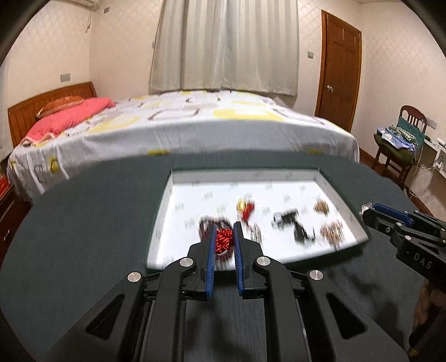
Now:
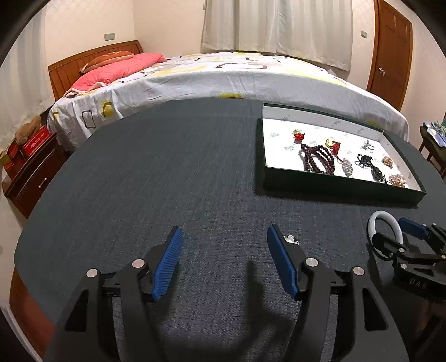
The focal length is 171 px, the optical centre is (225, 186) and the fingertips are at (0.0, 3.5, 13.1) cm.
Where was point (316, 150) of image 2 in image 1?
[220, 222]
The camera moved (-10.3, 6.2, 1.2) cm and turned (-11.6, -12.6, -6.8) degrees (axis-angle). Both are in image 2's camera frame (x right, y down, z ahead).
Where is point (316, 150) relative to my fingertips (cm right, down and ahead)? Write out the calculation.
In image 1: (220, 222)
Lens distortion: too large to triangulate
Estimated depth ≈ 24.1 cm
Right of the camera ≈ 14.6 cm
Down from the camera ≈ -5.7 cm
Offset = (right, down, depth) - fingertips = (14.6, -5.7, 24.1) - (0.0, 3.5, 13.1) = (14.6, -9.2, 11.0) cm
Would the fingertips close on that exact spot? no
